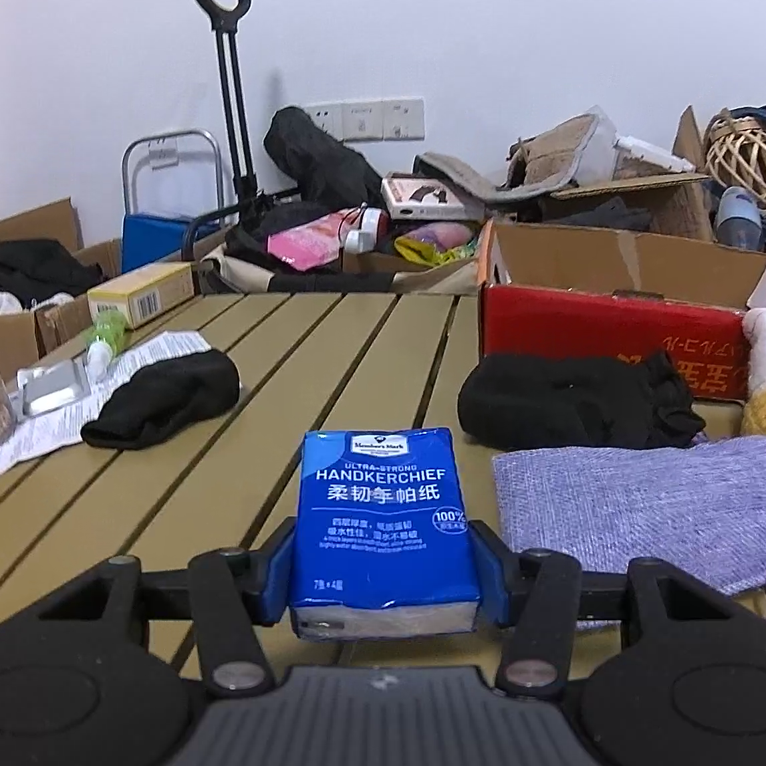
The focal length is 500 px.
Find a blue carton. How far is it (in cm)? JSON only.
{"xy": [384, 564], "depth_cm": 12.6}
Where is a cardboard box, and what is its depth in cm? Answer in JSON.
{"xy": [150, 289], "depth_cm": 48.6}
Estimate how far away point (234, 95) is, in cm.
73.4
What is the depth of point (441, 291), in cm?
52.5
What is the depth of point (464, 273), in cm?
52.7
